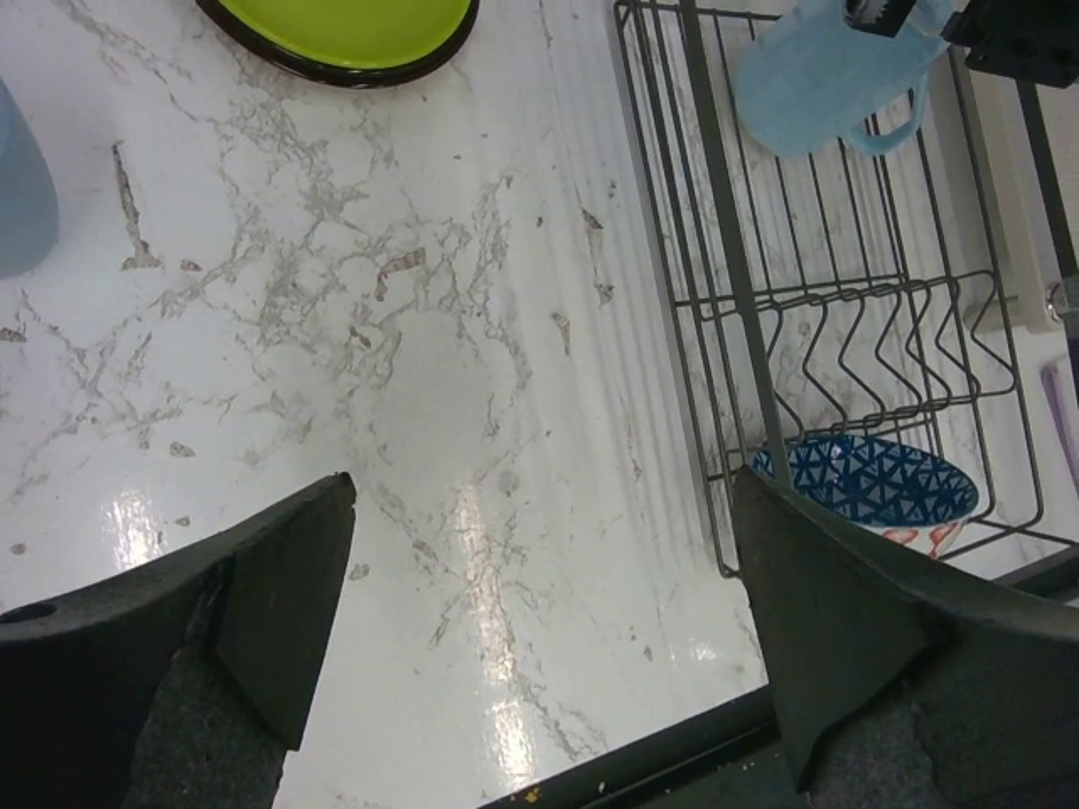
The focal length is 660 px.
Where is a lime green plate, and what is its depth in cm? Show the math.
Location: (349, 42)
Endpoints: (240, 42), (462, 42)
Size in the image = 462 - 240 = 222 px
Actual size ≈ 11.1 cm
Distance = focal length · actual size / size in the image = 660 · 11.1 / 222 = 33.0 cm
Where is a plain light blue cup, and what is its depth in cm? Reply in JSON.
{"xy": [27, 194], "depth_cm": 24.2}
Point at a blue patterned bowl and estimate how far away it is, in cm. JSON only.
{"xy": [894, 489], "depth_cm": 40.5}
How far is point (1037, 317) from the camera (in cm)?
48.3
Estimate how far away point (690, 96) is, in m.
0.450
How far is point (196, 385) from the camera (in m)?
0.318
